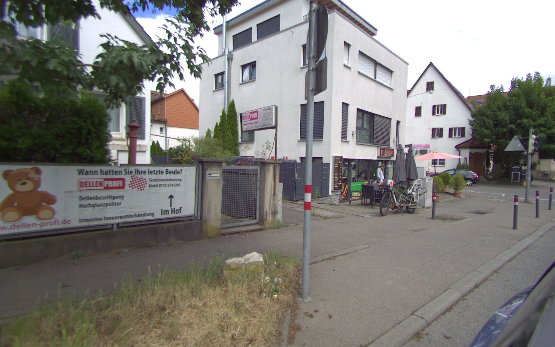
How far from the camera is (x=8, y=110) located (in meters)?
3.93

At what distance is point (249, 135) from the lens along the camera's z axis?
1767 centimetres

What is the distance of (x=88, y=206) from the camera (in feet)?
14.5

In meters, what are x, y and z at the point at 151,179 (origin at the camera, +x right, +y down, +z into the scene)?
(-2.10, 0.15, 4.93)

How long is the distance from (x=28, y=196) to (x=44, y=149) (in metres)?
0.67

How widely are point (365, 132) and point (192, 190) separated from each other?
12459 millimetres

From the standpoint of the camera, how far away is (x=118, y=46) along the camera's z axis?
1.69 metres

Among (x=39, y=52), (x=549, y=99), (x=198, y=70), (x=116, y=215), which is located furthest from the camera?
(x=549, y=99)

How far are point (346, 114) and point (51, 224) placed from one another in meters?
12.1

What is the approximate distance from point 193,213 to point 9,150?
2838mm

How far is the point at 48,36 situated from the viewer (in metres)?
1.58

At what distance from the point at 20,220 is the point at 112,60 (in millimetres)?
3690

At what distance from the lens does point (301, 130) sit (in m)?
13.8

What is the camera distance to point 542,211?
10188 millimetres

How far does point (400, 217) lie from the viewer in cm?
866

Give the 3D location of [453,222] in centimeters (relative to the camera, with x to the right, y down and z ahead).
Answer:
(511, 143, 814)

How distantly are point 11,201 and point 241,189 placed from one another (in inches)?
165

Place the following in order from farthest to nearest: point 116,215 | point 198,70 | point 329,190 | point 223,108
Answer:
point 223,108
point 329,190
point 116,215
point 198,70

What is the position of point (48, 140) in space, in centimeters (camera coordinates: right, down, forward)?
(-317, -40, 403)

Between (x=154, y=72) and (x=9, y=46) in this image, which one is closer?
(x=9, y=46)

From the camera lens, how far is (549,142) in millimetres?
23851

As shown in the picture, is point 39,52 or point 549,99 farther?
point 549,99

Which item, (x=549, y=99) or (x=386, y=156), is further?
(x=549, y=99)
